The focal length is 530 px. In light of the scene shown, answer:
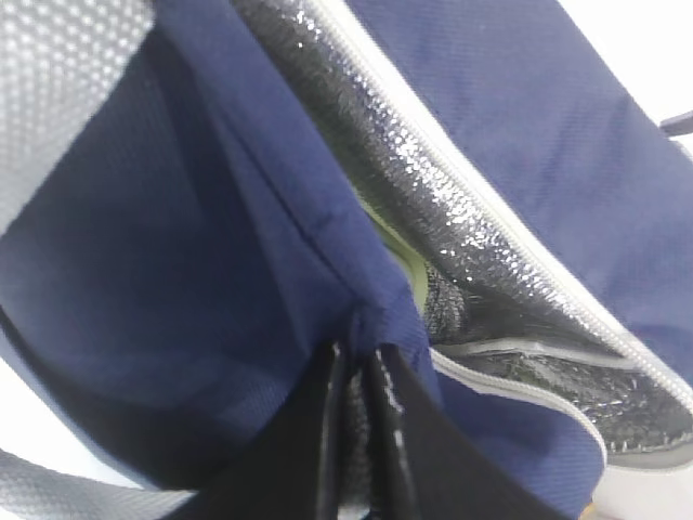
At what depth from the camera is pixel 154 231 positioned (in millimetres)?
125

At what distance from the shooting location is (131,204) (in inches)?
4.76

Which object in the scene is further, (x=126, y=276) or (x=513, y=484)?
(x=126, y=276)

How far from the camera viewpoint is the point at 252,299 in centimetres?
13.4

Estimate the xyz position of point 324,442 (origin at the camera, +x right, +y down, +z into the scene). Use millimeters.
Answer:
(-4, 32, 86)

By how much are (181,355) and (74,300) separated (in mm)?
29

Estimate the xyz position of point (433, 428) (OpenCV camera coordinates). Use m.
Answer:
(0.014, 0.031, 0.088)

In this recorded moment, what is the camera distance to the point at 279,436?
0.087 meters

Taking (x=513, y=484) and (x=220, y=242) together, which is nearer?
(x=513, y=484)

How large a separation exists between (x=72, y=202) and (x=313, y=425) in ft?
0.240

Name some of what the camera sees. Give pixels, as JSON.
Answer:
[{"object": "green lid", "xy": [415, 285]}]

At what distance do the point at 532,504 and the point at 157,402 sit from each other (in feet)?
0.347

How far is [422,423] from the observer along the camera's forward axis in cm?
9.0

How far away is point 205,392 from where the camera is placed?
143 mm

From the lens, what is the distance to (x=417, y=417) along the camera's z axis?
0.302 ft

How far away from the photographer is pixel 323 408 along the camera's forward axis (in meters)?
0.098

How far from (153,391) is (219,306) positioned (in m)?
0.031

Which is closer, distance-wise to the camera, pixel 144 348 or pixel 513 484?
pixel 513 484
